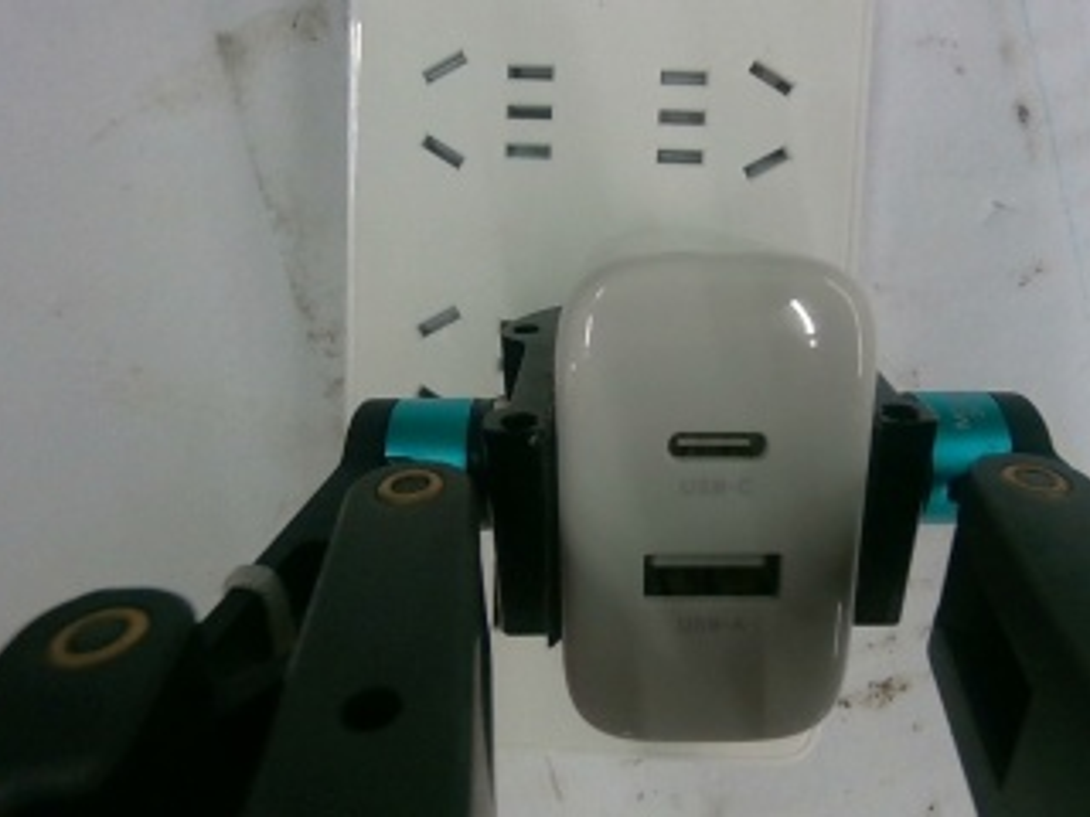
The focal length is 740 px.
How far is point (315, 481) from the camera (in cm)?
15.9
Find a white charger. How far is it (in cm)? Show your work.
Position in the image: (713, 495)
Edge pixels: (715, 257), (715, 740)
Size in the image = 740 - 257 = 483 px
Actual size ~ 5.6 cm
Depth = focal length * actual size / size in the image = 740 * 5.6 / 483 = 8.6 cm
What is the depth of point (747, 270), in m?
0.08
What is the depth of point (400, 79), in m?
0.12
